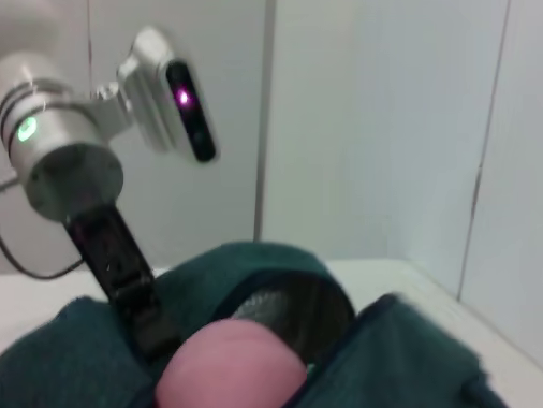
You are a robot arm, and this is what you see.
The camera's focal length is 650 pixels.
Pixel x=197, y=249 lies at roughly 1.457 meters from the camera.
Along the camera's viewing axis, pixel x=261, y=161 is 1.359 meters out.
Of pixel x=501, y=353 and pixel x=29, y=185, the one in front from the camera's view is pixel x=29, y=185.
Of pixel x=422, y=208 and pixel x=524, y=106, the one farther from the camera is pixel x=422, y=208.
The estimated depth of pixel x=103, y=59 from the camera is 1.284 meters.
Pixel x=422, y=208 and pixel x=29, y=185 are 0.532 meters apart.
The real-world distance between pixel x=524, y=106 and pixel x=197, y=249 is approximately 0.958 meters.
